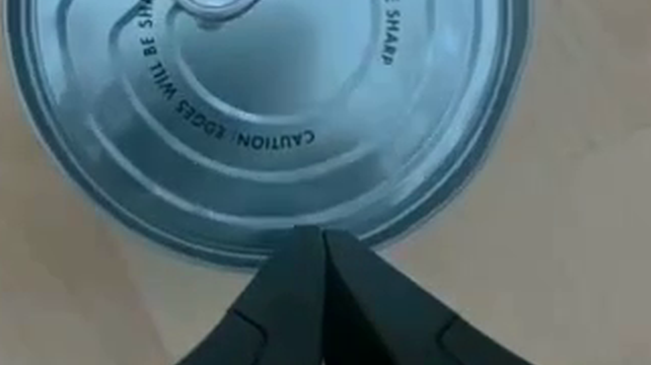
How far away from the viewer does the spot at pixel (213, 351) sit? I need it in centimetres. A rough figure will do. Around 7 centimetres.
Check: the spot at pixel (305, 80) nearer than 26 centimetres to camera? Yes.
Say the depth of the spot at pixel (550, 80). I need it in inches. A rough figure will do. 6 inches.
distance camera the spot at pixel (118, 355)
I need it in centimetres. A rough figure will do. It's roughly 14 centimetres from the lens.
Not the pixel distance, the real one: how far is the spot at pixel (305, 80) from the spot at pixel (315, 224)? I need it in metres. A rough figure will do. Roughly 0.03 metres in a straight line.
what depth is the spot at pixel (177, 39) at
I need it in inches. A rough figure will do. Somewhere near 4 inches.
